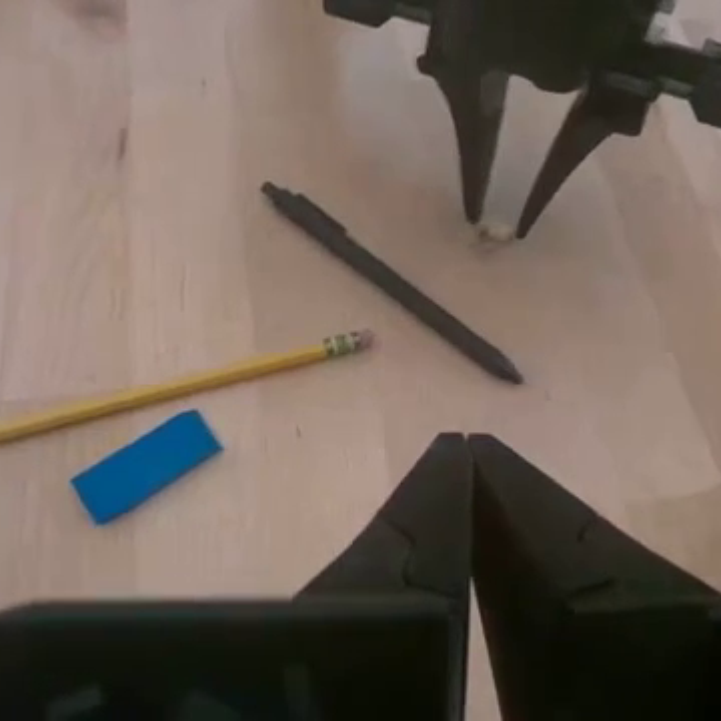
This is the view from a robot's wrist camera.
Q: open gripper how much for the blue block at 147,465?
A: Close to 0.021 m.
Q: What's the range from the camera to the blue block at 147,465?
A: Depth: 0.234 m.
